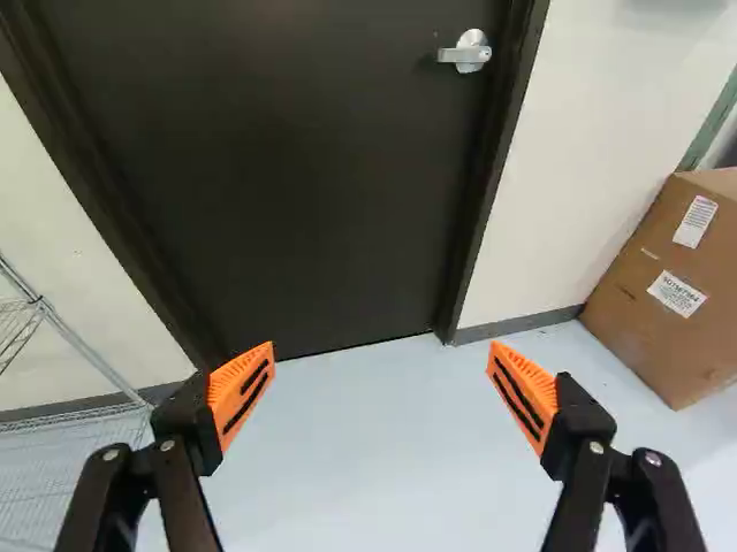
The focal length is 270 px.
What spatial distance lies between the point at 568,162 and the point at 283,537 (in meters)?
1.27

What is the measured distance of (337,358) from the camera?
3.593 feet

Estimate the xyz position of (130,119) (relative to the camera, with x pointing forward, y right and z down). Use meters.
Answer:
(0.552, -0.505, -0.346)

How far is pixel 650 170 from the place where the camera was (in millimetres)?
880

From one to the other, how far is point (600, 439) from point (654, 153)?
1.18 m

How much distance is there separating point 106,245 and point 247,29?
1.918 feet

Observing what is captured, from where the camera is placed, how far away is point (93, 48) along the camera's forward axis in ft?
1.55

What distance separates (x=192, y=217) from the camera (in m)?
0.70

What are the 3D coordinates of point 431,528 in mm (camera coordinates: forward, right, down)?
(698, 138, 619)

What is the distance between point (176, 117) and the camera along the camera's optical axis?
0.57 meters

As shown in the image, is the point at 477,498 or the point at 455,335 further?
the point at 455,335

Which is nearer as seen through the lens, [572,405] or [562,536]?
[562,536]

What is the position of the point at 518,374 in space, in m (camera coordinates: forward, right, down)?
(0.144, 0.074, 0.046)

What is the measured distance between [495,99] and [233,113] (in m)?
0.60

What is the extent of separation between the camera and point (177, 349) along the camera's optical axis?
2.885ft

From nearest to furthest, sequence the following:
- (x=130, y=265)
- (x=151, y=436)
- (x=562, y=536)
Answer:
1. (x=562, y=536)
2. (x=130, y=265)
3. (x=151, y=436)

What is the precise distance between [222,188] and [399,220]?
1.563 feet

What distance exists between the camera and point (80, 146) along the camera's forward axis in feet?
1.69

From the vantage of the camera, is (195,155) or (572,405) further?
(195,155)

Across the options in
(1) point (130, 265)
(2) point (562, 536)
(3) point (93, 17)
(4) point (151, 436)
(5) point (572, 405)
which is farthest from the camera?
(4) point (151, 436)

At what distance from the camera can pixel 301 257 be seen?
84.2 cm

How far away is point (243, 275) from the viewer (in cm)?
83.3

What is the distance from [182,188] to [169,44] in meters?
0.28
